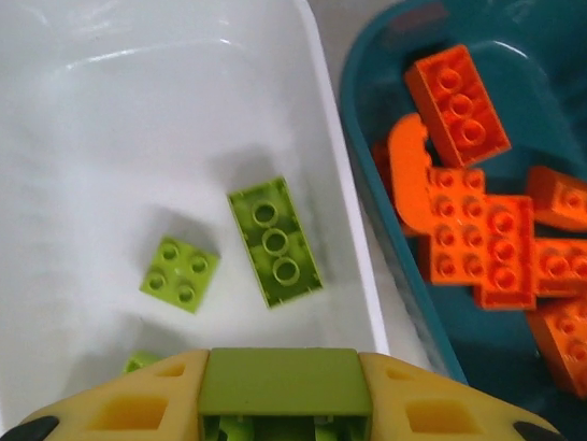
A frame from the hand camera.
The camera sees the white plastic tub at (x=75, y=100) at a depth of 233 mm.
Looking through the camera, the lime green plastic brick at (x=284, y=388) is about 78 mm away.
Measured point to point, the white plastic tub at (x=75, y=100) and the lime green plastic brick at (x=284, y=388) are 220 mm apart.
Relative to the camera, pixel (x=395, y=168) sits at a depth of 222 mm.
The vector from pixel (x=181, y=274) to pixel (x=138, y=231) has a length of 40 mm.
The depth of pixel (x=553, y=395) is 247 mm.
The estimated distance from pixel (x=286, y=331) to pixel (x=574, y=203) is 173 mm.
